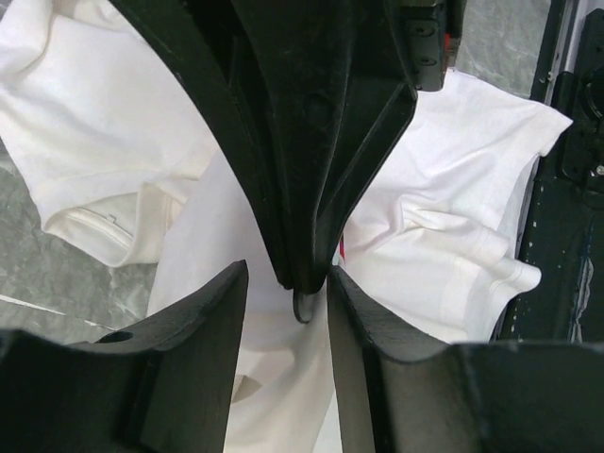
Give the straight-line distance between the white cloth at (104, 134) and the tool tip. 20.9 centimeters
